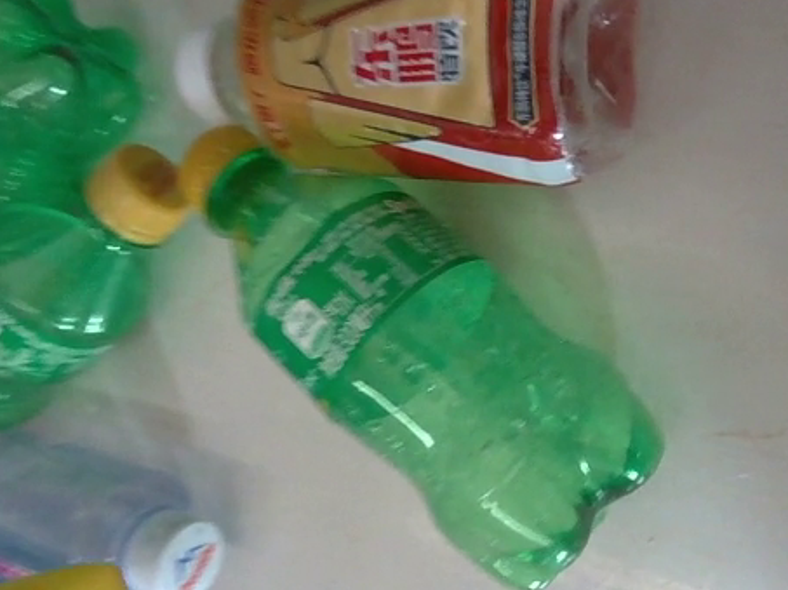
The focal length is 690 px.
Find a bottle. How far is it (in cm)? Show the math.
Location: (519, 430)
Edges: (326, 410), (477, 258)
Size in pixels = √((477 − 326)² + (410 − 258)²) = 214 px
Physical size ≈ 5.4 cm
Depth = focal length × physical size / size in pixels = 690 × 5.4 / 214 = 17.4 cm
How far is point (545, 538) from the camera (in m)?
0.159
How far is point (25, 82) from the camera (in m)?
0.229
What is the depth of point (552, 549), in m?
0.159
